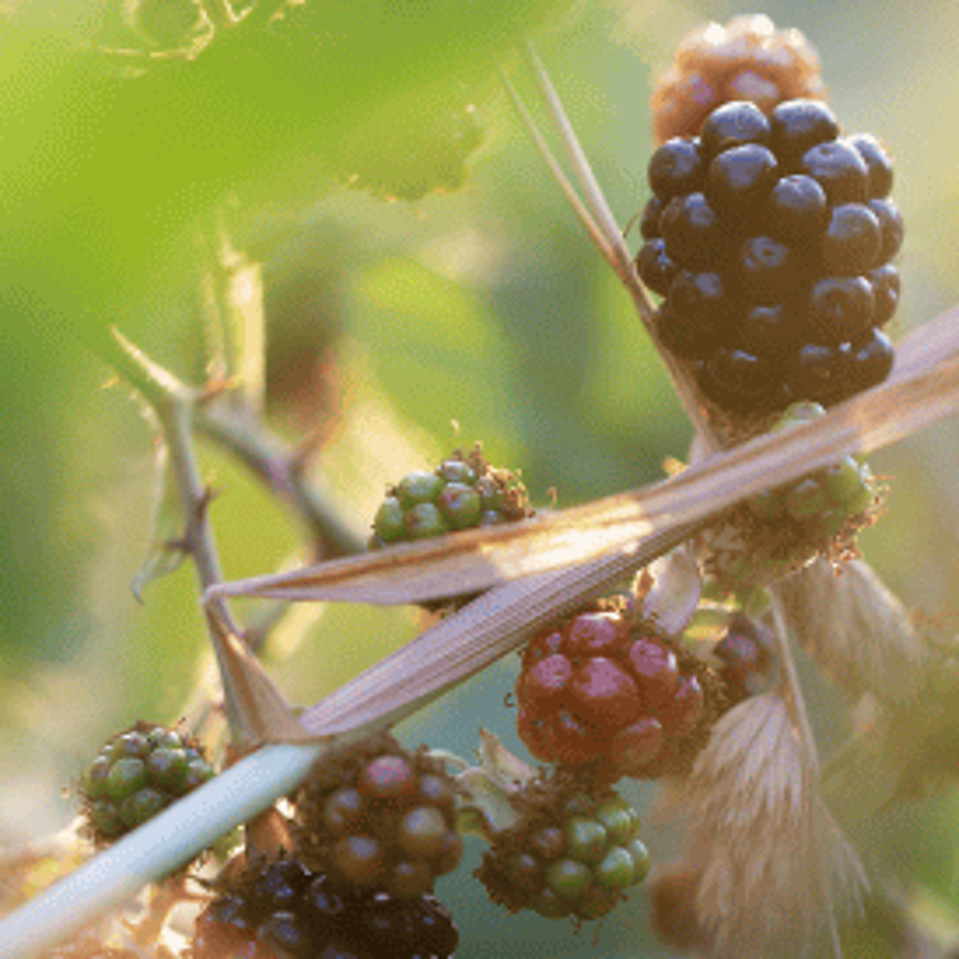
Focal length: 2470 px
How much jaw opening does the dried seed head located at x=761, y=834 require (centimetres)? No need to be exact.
1 centimetre
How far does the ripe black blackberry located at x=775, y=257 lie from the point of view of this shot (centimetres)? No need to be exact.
17 centimetres
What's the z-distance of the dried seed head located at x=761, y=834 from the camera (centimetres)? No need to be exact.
17 centimetres
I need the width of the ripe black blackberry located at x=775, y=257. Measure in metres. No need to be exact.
0.02 metres
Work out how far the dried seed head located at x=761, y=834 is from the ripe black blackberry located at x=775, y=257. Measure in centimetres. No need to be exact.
4 centimetres
